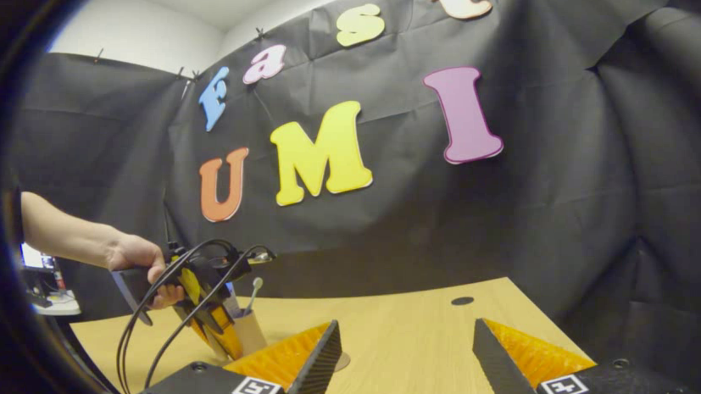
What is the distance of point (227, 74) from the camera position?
4.268 ft

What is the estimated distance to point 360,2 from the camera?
93.0 cm

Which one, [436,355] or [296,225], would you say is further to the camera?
[296,225]

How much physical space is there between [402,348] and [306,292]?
1.707ft

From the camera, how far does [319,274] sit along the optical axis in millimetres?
835

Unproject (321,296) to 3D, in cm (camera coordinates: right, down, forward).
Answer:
(-10.5, 36.3, 82.8)

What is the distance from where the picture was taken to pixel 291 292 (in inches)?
34.38

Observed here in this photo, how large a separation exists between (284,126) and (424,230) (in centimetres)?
68.4

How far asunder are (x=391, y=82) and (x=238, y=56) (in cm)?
106.2

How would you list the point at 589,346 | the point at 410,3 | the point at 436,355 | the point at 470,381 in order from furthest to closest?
the point at 410,3 → the point at 589,346 → the point at 436,355 → the point at 470,381

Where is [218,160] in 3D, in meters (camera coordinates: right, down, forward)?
(-0.647, -0.196, 1.196)

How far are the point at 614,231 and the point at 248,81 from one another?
61.72 inches

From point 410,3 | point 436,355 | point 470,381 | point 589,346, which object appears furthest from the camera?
point 410,3

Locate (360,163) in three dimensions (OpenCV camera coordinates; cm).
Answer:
(2.9, -11.2, 81.1)

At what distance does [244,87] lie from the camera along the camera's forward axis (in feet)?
3.90

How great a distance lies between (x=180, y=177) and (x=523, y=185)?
1.63m

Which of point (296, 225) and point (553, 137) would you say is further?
point (296, 225)

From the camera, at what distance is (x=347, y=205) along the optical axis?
81.5 cm

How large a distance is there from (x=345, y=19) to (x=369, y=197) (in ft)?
2.95

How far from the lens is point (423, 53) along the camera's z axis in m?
0.75

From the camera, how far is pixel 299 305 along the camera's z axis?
2.541 ft

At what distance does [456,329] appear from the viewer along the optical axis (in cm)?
41.1

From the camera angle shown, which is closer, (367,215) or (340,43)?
(367,215)
